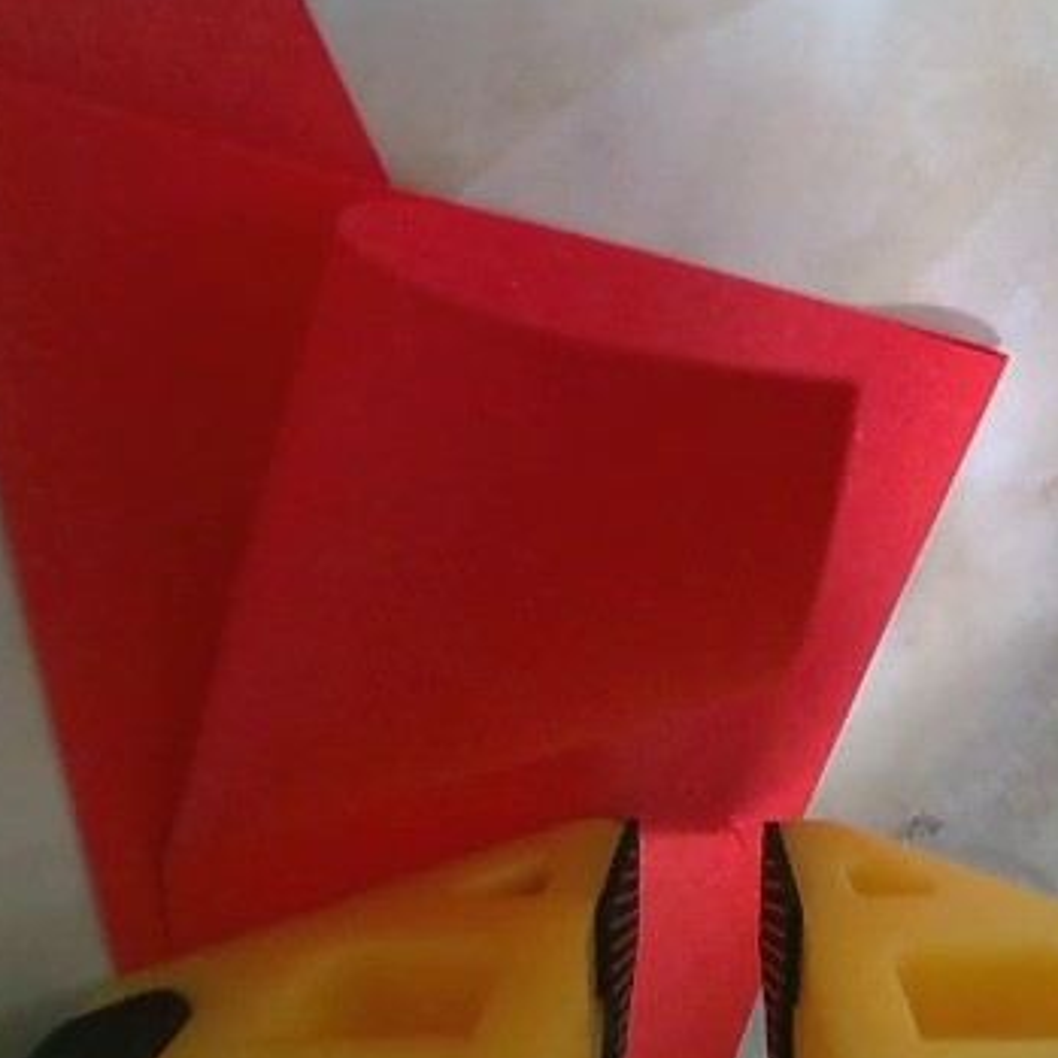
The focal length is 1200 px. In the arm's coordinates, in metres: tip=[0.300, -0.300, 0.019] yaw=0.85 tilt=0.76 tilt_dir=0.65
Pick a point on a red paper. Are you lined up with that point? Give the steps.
Red paper: pixel (441, 532)
Spot straight below the gripper: (667, 846)
Offset right in the image ≈ -0.015 m
Offset up in the image ≈ 0.040 m
Image right, in the arm's axes = (cos(yaw), sin(yaw)) = (cos(0.85), sin(0.85)) = (0.660, 0.751)
Image up, in the arm's axes = (-sin(yaw), cos(yaw)) = (-0.751, 0.660)
Move = offset right × image right + offset up × image up = -0.015 × (0.660, 0.751) + 0.040 × (-0.751, 0.660) = (-0.040, 0.015) m
New position = tip + move = (0.300, -0.300) + (-0.040, 0.015) = (0.260, -0.285) m
Distance to move = √((-0.040)² + 0.015²) = 0.043 m
Lined up (within 0.02 m)? 0.043 ≥ 0.02, so no
